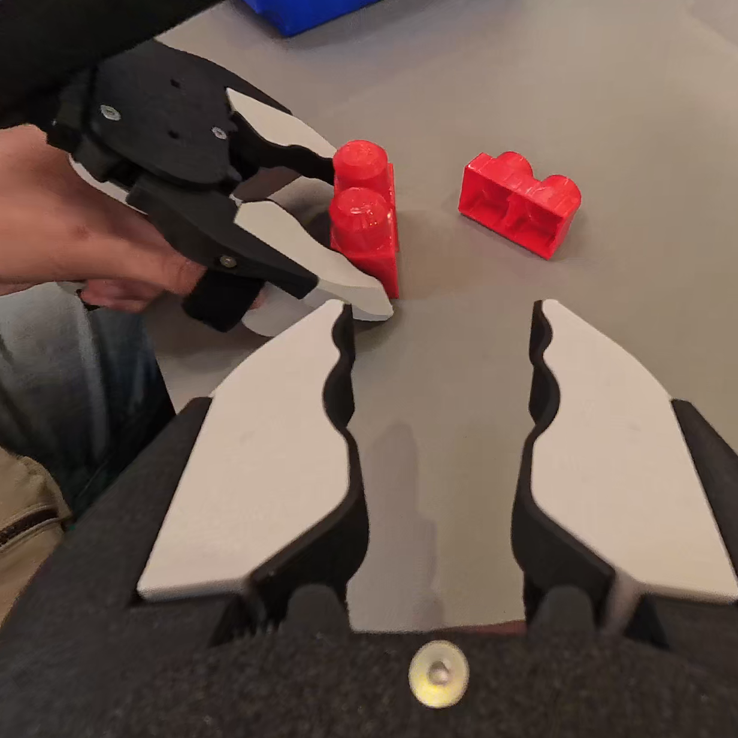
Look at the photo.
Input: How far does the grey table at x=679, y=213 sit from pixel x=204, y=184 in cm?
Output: 26.5 centimetres
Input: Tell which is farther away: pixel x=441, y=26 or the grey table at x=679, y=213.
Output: Pixel x=441, y=26
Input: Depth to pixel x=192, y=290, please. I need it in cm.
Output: 21.5 centimetres
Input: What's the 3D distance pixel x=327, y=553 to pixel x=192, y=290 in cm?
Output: 16.9 centimetres
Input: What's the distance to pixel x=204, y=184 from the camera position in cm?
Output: 18.5 centimetres
